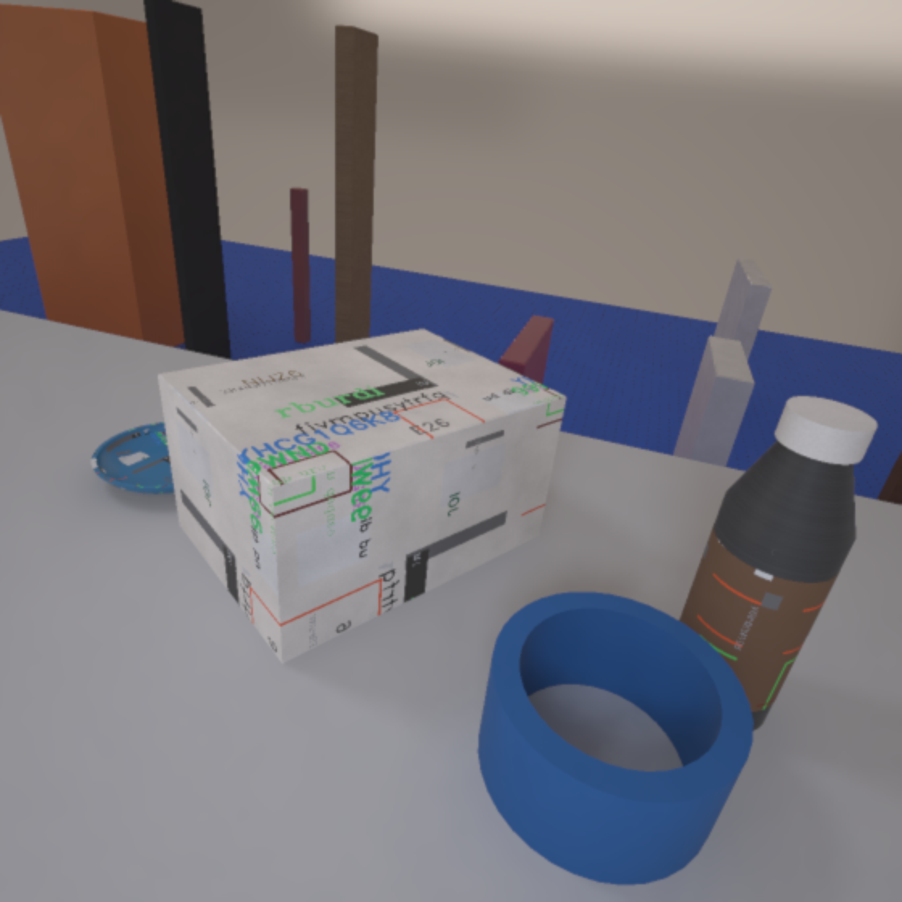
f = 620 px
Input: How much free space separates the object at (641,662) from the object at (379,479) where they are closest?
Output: 7 cm
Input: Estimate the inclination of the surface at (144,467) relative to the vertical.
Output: 90 deg
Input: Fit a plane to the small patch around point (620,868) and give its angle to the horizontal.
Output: 90 deg
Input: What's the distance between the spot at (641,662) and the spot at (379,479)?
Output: 14 cm
